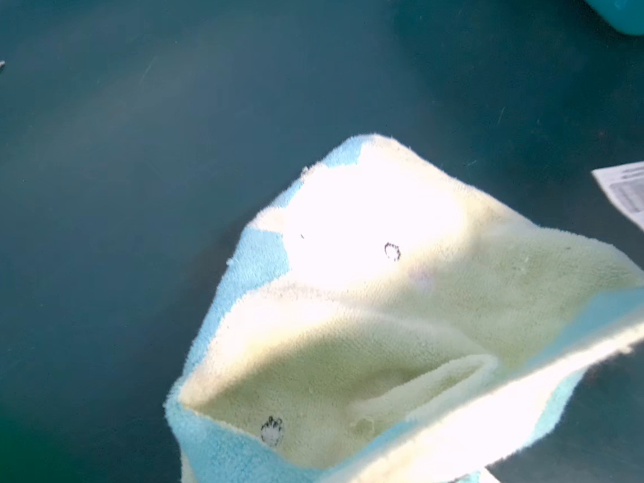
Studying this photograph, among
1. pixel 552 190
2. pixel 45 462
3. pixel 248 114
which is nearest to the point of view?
pixel 45 462

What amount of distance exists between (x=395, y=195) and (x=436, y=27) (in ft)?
0.433

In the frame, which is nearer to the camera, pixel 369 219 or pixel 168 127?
pixel 369 219

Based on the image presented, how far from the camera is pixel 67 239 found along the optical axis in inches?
8.34

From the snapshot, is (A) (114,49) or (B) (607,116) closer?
(B) (607,116)

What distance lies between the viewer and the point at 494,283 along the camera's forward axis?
0.185m

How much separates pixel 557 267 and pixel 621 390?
6.5 cm

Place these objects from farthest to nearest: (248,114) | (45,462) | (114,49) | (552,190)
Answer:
(114,49)
(248,114)
(552,190)
(45,462)

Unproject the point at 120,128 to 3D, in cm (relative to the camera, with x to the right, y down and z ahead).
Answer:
(-12.7, -6.5, 24.2)

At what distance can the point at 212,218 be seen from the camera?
21.6cm

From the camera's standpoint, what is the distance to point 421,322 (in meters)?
0.174

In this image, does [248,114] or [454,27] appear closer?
[248,114]

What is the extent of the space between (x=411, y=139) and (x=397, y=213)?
0.058 m

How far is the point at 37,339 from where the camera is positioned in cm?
19.0

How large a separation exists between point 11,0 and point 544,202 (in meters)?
0.381

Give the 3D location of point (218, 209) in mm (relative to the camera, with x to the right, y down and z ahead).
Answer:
(-60, -16, 218)

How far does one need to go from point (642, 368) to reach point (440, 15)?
226mm

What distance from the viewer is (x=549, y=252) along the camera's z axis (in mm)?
178

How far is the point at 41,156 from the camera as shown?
234 millimetres

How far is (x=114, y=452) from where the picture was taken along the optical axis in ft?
0.551

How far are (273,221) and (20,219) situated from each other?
6.02 inches

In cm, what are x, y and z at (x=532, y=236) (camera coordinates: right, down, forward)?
(9.9, -0.1, 18.8)

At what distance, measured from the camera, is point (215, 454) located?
128mm
